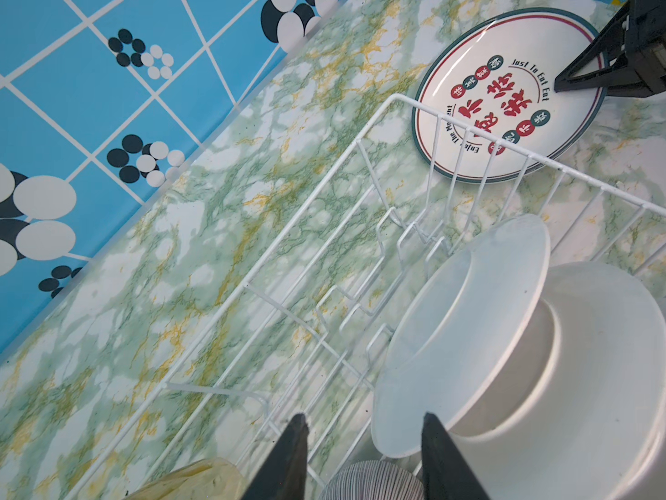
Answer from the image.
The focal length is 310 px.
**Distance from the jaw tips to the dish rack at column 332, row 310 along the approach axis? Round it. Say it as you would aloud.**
eight inches

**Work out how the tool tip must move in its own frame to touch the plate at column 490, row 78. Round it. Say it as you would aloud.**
six inches right; four inches up; fourteen inches forward

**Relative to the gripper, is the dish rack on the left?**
yes

